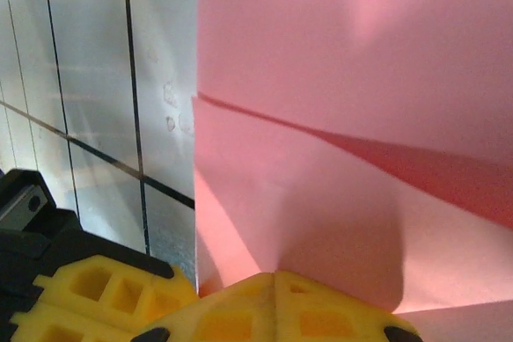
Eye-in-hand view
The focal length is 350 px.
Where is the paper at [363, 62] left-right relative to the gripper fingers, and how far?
Right 1.7cm.

